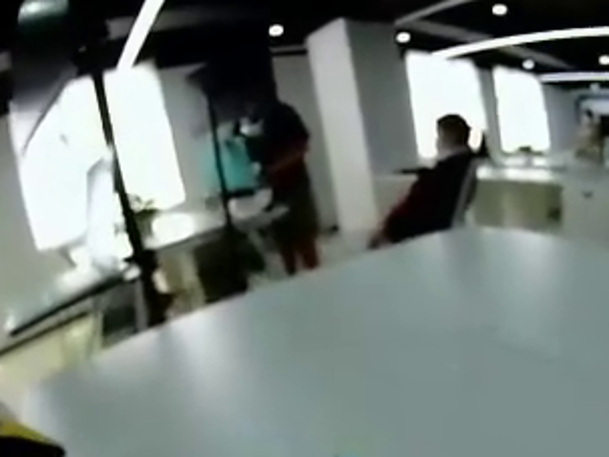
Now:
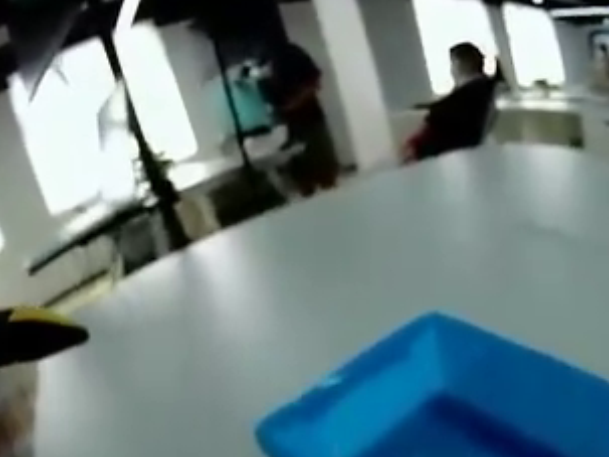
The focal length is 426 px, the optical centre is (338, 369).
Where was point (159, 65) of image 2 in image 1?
[155, 108]
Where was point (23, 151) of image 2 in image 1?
[15, 181]
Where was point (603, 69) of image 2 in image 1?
[588, 135]
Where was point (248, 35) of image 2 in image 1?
[242, 89]
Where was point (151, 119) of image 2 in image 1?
[142, 165]
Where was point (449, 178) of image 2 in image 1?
[424, 264]
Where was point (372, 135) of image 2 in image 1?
[356, 198]
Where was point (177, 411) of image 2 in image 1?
out of view
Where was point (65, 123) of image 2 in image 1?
[58, 159]
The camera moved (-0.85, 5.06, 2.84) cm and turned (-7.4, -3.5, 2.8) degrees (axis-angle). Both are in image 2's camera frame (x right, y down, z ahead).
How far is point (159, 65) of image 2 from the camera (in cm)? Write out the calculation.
Same point in image 1: (155, 108)
Lens distortion: too large to triangulate
Estimated depth ≈ 285.8 cm
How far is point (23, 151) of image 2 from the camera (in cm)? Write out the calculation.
Same point in image 1: (15, 181)
Lens distortion: too large to triangulate
Estimated depth ≈ 262.2 cm
